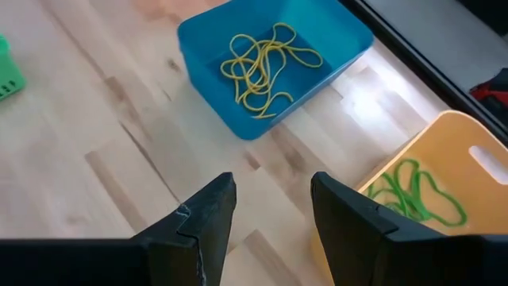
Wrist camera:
Estimate how far the green basket seen at column 13, row 82 sits to the left or right of the gripper tips. Round it. Left by 0.23 metres
What is the fingertip distance to the blue basket seen at column 332, row 32? Round it. About 0.27 metres
From where this photo was taken, how far away is the green basket seen at column 13, row 82? Round it. About 0.24 metres
